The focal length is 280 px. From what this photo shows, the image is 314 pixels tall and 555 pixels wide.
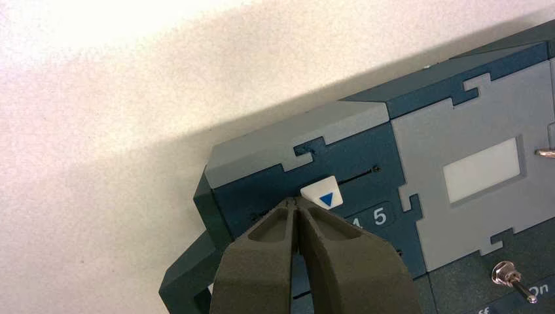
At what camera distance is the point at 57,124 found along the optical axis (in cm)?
20.2

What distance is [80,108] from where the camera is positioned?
0.202m

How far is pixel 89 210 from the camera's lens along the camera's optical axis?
0.216 m

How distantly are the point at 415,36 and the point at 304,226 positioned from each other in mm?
199

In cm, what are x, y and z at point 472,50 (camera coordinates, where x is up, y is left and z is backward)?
(8.5, -15.4, -22.1)

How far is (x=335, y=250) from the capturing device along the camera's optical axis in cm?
8.2

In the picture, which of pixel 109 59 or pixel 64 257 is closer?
pixel 109 59

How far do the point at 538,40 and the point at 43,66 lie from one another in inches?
12.29

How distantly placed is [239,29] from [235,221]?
14.2 centimetres

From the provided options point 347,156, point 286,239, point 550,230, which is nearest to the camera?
point 286,239

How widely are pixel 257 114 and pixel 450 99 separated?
0.425ft

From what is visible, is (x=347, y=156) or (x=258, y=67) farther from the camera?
(x=258, y=67)

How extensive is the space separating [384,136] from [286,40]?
11.3cm

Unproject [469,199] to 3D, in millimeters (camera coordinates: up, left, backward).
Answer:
(-24, -114, -167)

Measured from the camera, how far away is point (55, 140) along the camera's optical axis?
20.3 centimetres

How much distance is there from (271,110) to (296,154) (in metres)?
0.088

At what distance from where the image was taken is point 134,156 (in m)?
0.214

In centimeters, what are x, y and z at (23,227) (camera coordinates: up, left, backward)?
(-5.3, 19.1, -21.2)

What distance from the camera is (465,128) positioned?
15.7 centimetres

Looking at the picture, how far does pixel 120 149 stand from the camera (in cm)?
21.1

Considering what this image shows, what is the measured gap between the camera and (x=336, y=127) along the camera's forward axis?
14.5 centimetres

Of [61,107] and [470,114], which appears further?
[61,107]

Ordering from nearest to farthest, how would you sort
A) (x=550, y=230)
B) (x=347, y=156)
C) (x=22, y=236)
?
(x=347, y=156)
(x=550, y=230)
(x=22, y=236)
